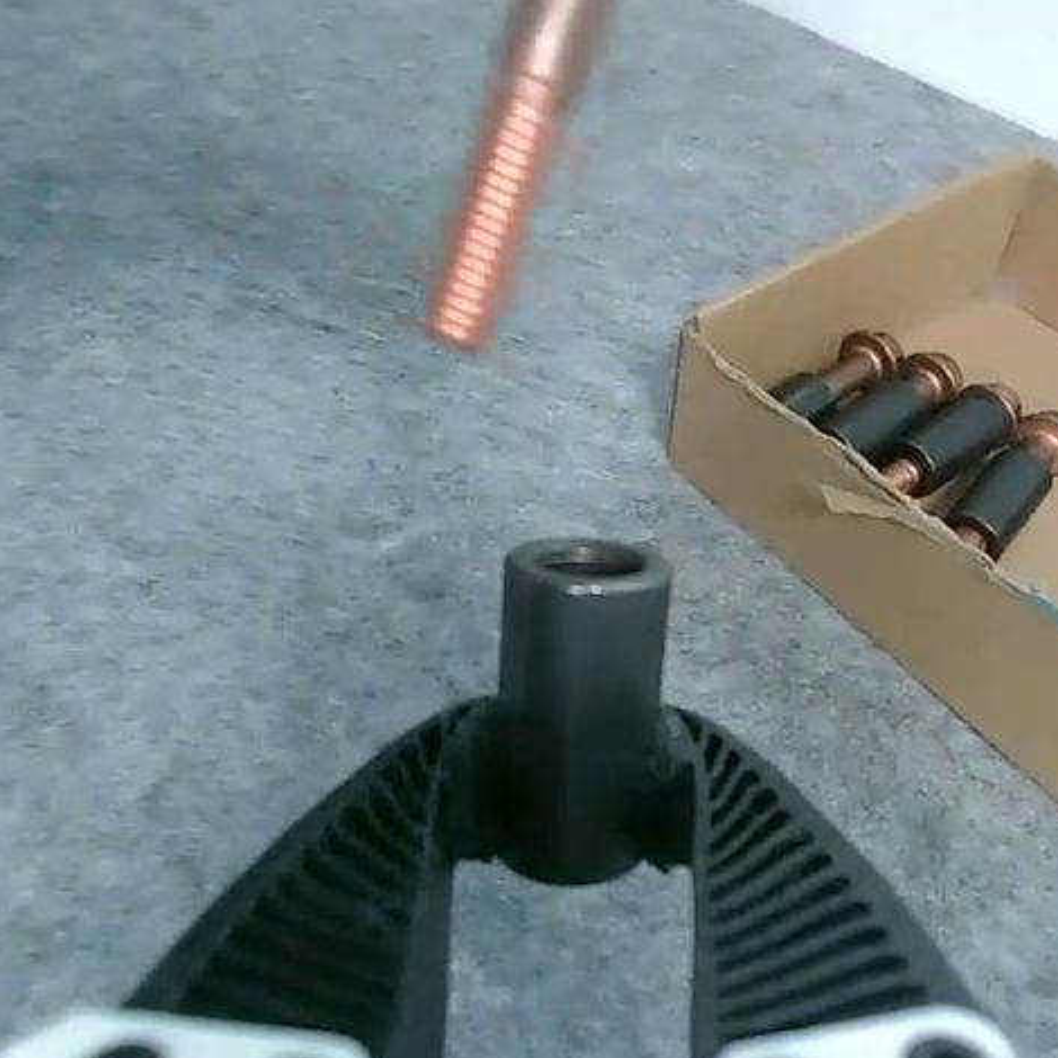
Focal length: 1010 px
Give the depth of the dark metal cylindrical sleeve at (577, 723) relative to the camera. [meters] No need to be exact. 0.11 meters.
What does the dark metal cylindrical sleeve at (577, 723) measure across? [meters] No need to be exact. 0.02 meters.
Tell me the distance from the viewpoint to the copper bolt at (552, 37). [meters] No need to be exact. 0.11 meters.
